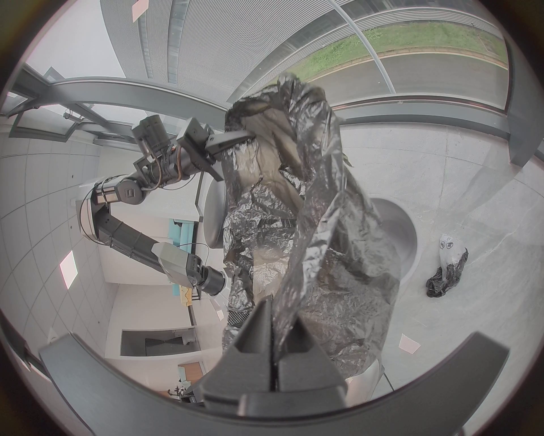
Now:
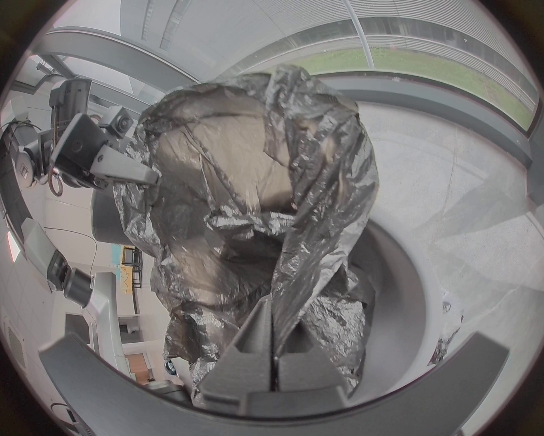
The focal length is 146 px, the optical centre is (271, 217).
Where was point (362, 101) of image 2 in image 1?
[380, 121]
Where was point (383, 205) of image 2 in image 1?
[405, 193]
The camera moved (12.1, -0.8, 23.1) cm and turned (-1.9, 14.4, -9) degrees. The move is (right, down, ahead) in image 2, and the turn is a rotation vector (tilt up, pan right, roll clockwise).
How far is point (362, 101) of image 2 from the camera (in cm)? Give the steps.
Match in image 1: (380, 121)
Lens distortion: too large to triangulate
Estimated depth: about 32.0 cm
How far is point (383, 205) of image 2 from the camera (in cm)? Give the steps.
Match in image 1: (405, 193)
Lens distortion: too large to triangulate
Estimated depth: about 28.8 cm
